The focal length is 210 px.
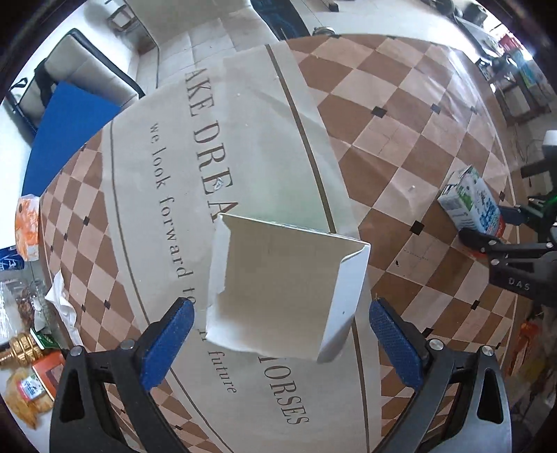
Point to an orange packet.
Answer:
(27, 227)

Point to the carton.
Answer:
(470, 204)

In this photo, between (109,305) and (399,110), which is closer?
(399,110)

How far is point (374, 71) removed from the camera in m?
0.171

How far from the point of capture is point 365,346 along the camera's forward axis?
0.186m

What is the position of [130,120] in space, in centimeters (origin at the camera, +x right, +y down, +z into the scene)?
(-20.1, -15.6, 20.1)

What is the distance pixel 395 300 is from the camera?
0.597 ft

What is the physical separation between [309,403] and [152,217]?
27.7 cm

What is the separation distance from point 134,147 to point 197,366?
0.901ft

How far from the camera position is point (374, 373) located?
186 mm

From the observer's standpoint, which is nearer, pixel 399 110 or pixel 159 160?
pixel 399 110

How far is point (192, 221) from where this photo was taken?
0.644ft

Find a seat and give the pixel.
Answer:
(86, 69)

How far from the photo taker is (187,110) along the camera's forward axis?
0.192 metres

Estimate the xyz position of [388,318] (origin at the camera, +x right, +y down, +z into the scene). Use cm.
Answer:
(5.1, 3.8, 8.7)

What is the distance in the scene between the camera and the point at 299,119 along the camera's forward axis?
0.598 feet

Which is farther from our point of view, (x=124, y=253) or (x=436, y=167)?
(x=124, y=253)

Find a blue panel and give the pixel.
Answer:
(65, 131)

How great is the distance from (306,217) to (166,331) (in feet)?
0.470

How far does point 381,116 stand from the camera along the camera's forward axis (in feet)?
0.572
